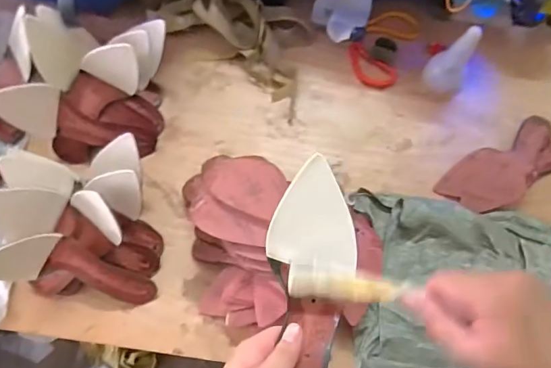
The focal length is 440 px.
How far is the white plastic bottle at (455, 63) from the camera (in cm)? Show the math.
Edges: (471, 26), (441, 93)
Real size ~ 11.8 cm
Size in pixels = sqrt((471 - 441)**2 + (93 - 26)**2) = 73 px
Distance from the camera = focal length * real size / size in pixels = 440 * 11.8 / 73 = 71.1 cm
